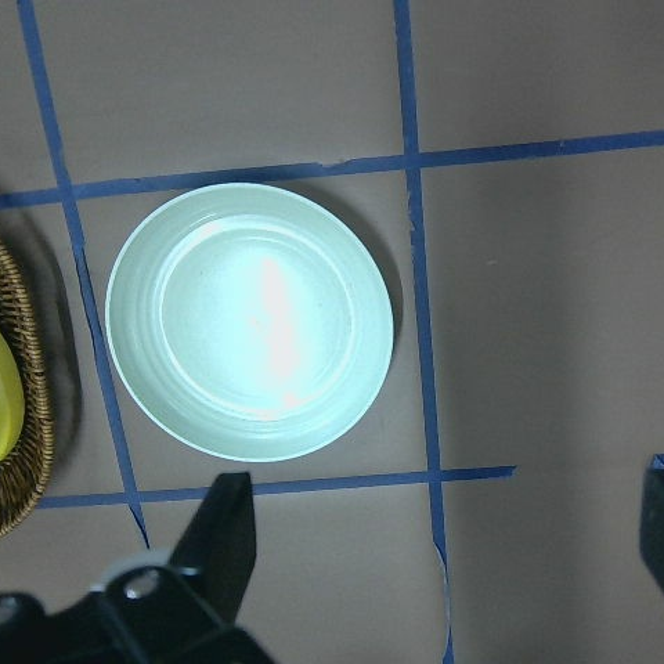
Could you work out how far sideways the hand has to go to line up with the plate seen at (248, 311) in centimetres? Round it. Left 13 centimetres.
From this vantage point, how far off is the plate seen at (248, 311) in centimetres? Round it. 46 centimetres.
